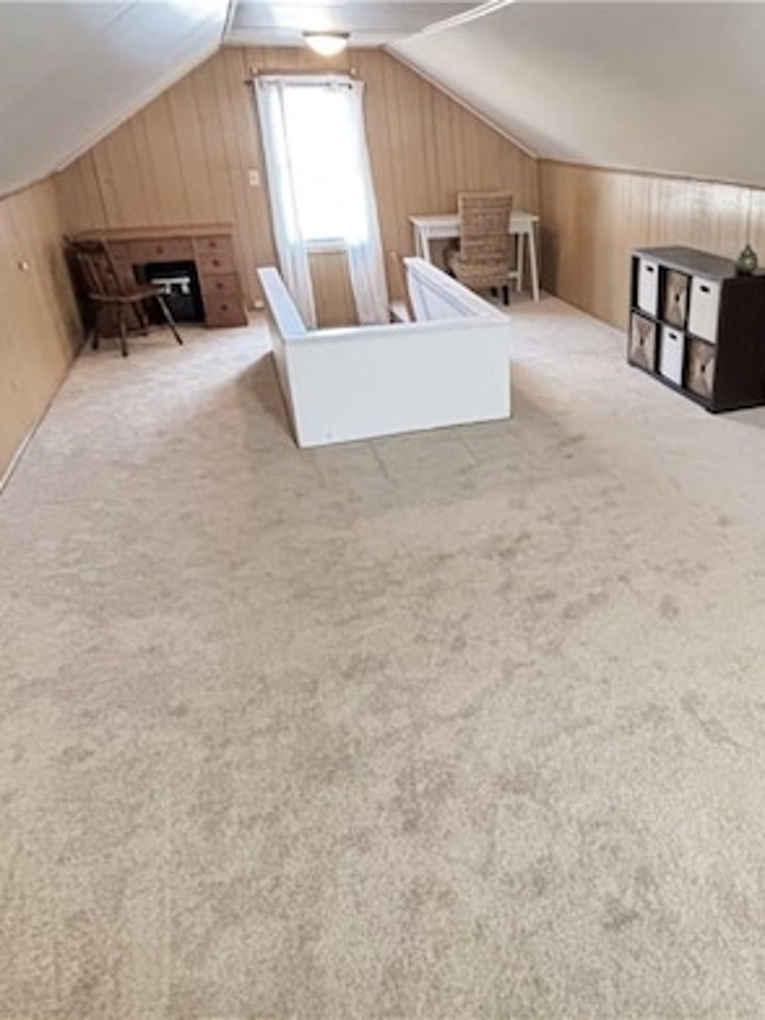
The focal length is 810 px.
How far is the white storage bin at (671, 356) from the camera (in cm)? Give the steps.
Opposite edges: (673, 327), (671, 383)
Physical span ≈ 32.4 cm
Apparent span = √((673 - 671)² + (383 - 327)²) = 56 px
Depth = focal length × physical span / apparent span = 810 × 32.4 / 56 = 468.6 cm
